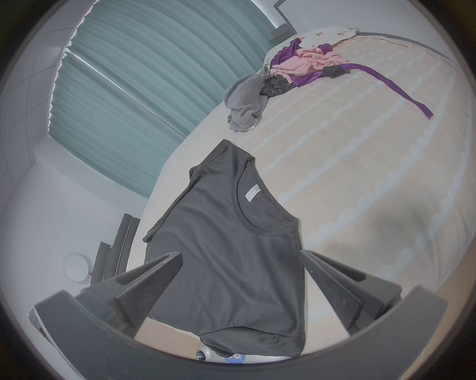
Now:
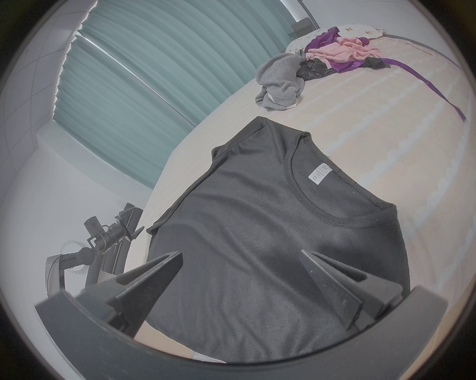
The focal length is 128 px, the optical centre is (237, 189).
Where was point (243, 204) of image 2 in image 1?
[206, 216]
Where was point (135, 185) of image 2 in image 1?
[131, 196]
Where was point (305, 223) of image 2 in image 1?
[238, 230]
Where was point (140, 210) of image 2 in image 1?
[138, 219]
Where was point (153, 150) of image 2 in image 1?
[147, 161]
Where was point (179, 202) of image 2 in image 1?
[168, 214]
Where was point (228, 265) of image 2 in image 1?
[195, 260]
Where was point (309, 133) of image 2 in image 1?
[253, 158]
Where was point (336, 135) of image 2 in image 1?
[273, 158]
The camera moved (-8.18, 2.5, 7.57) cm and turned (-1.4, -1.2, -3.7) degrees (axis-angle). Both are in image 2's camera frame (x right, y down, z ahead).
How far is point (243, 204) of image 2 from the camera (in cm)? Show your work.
Same point in image 1: (206, 216)
Lens distortion: small
Corrected for the turn = (206, 216) rotated by (1.4, 1.2, 3.7) degrees = (207, 211)
Parallax in x = 207 − 243 = -36 px
Pixels from centre = 207 − 237 = -30 px
Depth = (focal length × move right − pixels from centre × move ahead) / parallax = (128 × (-8.18) − (-30) × 7.57) / (-36) = (-1047.04 − (-227.1)) / (-36) = -819.94 / (-36) = 22.8 cm
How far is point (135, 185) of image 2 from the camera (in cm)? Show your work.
Same point in image 1: (131, 196)
Lens distortion: too large to triangulate
Estimated depth ≈ 203.2 cm
